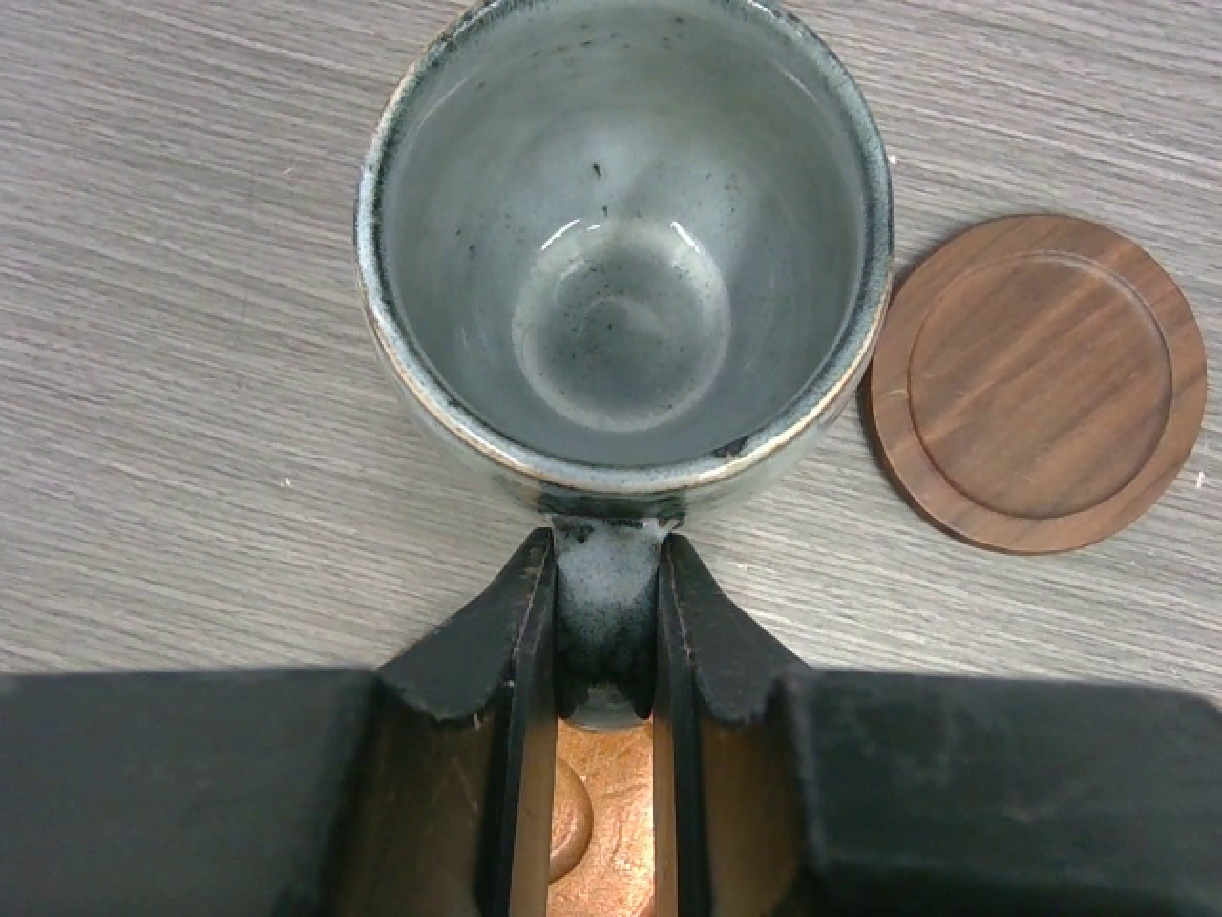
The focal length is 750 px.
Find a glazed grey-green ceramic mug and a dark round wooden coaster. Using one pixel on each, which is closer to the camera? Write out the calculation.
Glazed grey-green ceramic mug: at (625, 199), depth ~ 14.0 cm
Dark round wooden coaster: at (1037, 381), depth ~ 19.6 cm
Comparison: 14.0 < 19.6
Closer: glazed grey-green ceramic mug
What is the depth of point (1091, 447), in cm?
19.6
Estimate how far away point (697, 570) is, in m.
0.119
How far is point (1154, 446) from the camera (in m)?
0.196
